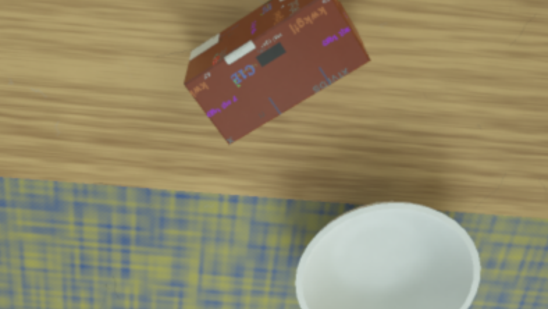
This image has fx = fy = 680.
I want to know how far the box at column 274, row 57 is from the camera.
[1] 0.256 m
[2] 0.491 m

[1] 0.256 m

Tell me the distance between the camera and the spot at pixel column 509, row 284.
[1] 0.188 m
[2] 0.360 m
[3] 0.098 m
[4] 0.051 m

[2] 0.360 m

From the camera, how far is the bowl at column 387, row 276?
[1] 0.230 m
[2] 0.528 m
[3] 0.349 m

[3] 0.349 m

